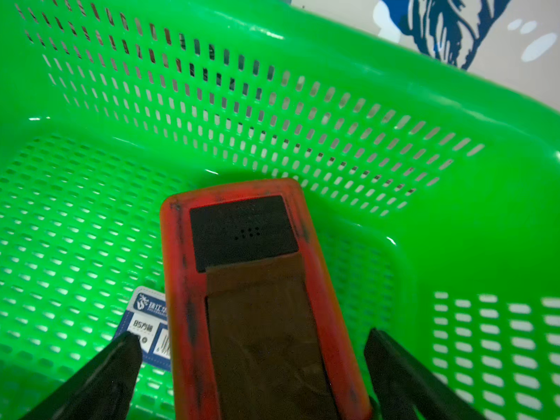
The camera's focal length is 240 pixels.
Prompt: Looking down the gripper's axis, how far ahead of the tips is the green basket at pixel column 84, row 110?
Response: Roughly 11.1 cm.

Prompt: What is the lateral distance, with direction, from the gripper tips to the green basket?
Response: 11.7 cm to the left.

